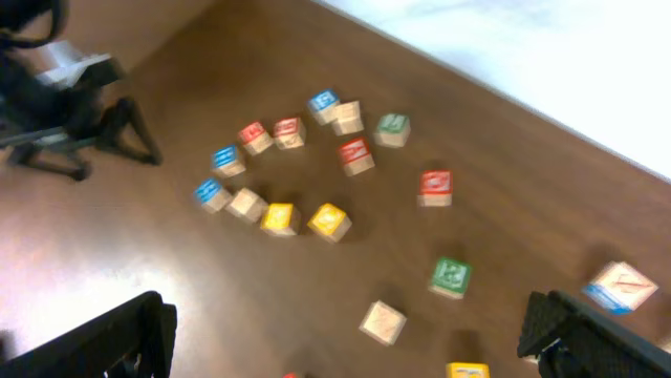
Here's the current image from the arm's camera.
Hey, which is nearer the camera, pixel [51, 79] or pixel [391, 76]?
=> Pixel [51, 79]
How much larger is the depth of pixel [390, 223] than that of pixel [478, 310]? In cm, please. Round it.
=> 7 centimetres
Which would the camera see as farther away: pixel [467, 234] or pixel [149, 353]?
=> Pixel [467, 234]
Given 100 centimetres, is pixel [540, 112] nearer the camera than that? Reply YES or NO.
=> YES
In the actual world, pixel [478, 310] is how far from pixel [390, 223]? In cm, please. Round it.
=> 13 centimetres
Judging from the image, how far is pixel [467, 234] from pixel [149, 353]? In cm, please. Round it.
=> 36 centimetres
